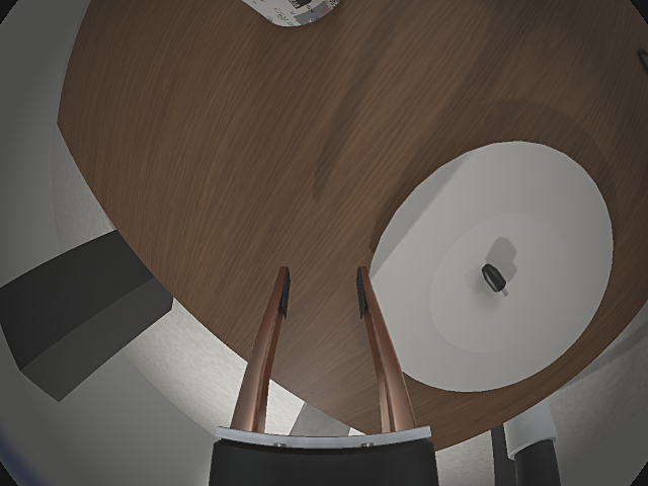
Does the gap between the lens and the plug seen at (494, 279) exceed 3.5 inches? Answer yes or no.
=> yes
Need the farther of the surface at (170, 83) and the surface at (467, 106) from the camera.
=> the surface at (170, 83)
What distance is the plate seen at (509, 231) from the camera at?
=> 5.2 inches
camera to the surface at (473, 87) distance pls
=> 4.4 inches
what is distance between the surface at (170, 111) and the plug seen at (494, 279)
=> 12.4 inches
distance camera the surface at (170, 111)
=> 7.2 inches
